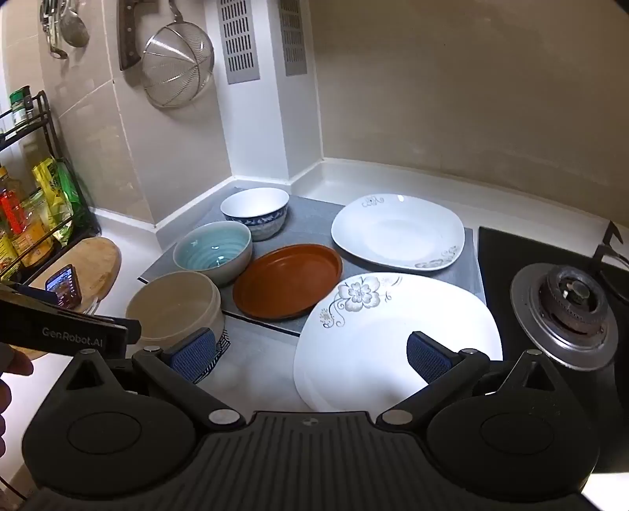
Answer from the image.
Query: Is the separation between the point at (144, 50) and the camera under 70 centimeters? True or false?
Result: True.
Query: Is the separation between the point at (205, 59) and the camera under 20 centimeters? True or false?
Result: False.
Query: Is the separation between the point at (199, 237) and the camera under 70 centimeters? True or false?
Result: True.
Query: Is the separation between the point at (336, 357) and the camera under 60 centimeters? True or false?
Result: True.
